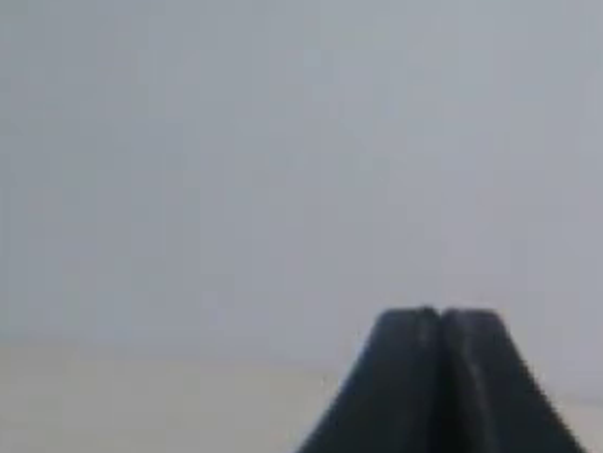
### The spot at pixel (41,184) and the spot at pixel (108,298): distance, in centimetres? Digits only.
8.5

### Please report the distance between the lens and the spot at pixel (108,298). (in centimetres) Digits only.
71.5

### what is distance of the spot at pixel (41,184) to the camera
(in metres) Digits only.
0.693

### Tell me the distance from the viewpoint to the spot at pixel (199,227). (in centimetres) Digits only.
68.7

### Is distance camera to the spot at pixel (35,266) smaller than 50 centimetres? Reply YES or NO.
NO

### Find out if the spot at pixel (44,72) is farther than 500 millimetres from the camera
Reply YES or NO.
YES

